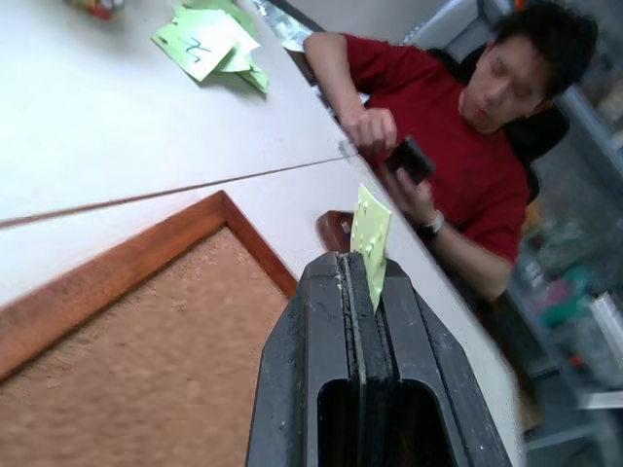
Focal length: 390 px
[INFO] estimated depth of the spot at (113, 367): 152 mm
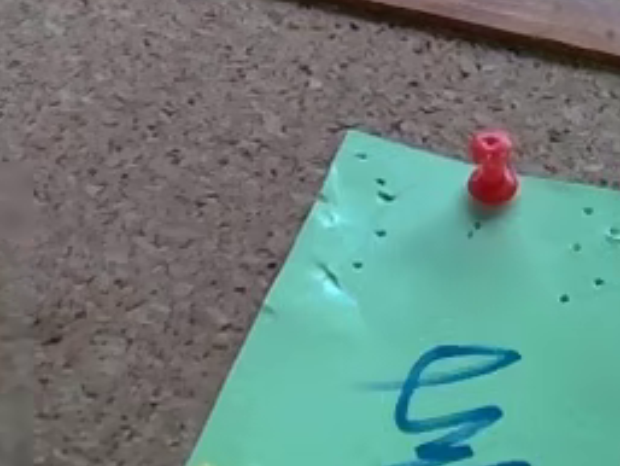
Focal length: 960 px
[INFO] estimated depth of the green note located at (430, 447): 139 mm
